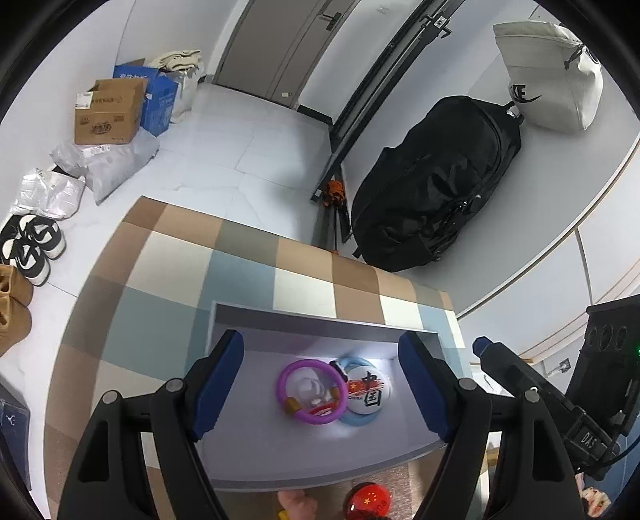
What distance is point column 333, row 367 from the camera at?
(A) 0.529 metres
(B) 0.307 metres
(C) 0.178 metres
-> (C)
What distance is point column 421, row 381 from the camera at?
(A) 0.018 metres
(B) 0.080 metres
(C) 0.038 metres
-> (B)
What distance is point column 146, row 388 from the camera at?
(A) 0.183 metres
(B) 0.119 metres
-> (B)
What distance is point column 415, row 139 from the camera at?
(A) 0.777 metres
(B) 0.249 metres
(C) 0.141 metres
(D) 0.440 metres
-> (D)
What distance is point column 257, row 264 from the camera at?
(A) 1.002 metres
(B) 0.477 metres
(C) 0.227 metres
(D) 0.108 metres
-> (C)
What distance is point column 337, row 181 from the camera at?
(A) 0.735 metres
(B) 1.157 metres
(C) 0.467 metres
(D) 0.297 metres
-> (B)
